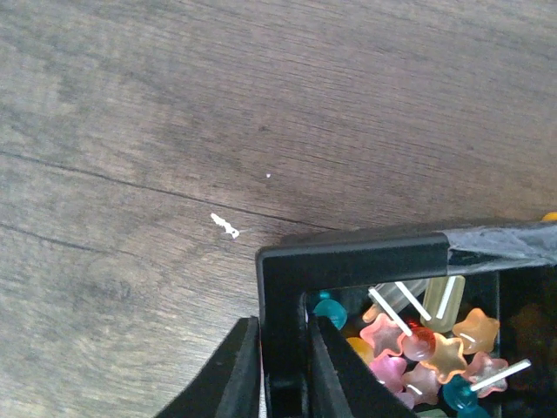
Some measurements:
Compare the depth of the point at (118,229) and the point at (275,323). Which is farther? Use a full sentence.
Of the point at (118,229) and the point at (275,323), the camera is farther from the point at (118,229).
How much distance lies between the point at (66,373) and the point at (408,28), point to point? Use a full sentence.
As the crow flies, the point at (66,373) to the point at (408,28) is 21.7 cm.
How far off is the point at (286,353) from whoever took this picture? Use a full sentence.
In camera coordinates, the point at (286,353) has a depth of 7.6 cm.
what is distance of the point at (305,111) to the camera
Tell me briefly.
The point at (305,111) sits 14.9 cm from the camera.
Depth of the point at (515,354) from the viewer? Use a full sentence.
The estimated depth of the point at (515,354) from the camera is 14.0 cm.
